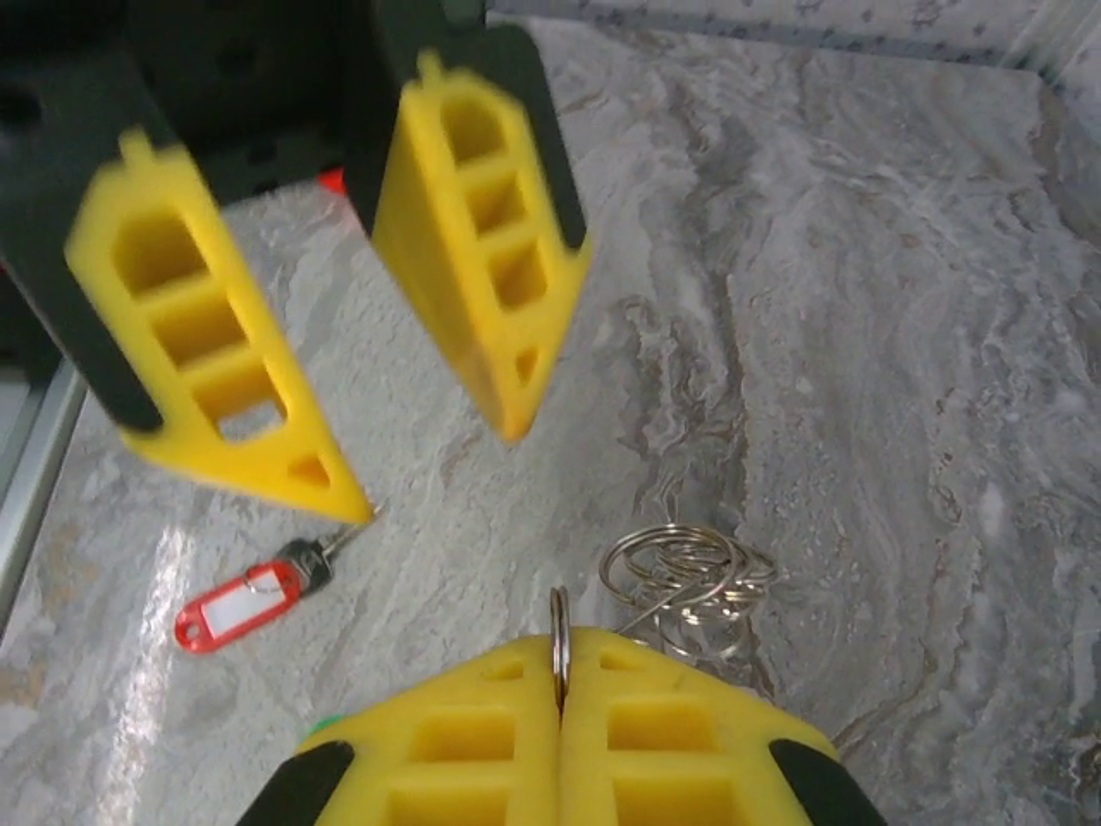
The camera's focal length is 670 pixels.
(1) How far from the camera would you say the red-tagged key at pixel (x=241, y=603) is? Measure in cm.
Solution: Looks like 26.7 cm.
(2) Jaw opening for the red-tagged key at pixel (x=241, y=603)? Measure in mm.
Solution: My estimate is 23 mm.
